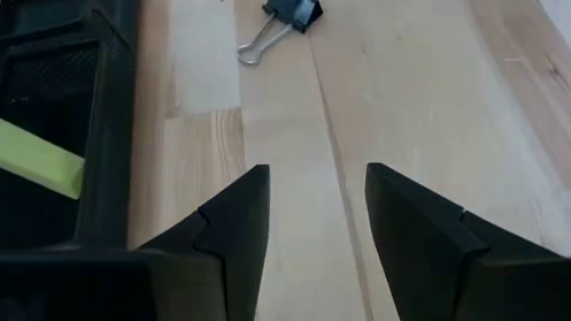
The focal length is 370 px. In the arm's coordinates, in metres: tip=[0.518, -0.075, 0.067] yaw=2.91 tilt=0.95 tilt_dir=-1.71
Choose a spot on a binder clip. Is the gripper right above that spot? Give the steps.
Binder clip: at (292, 6)
Spot straight below the gripper: (329, 244)
Offset right in the picture ≈ -0.012 m
Offset up in the picture ≈ 0.136 m
Picture right, in the arm's axes = (cos(yaw), sin(yaw)) = (cos(2.91), sin(2.91)) = (-0.973, 0.230)
Picture up, in the arm's axes = (-sin(yaw), cos(yaw)) = (-0.230, -0.973)
Move = offset right × picture right + offset up × picture up = -0.012 × (-0.973, 0.230) + 0.136 × (-0.230, -0.973) = (-0.020, -0.135) m
Goal = tip + move = (0.518, -0.075) + (-0.020, -0.135) = (0.498, -0.210) m
Length of the move = √((-0.020)² + (-0.135)²) = 0.136 m
Lined up (within 0.02 m)? 0.136 ≥ 0.02, so no
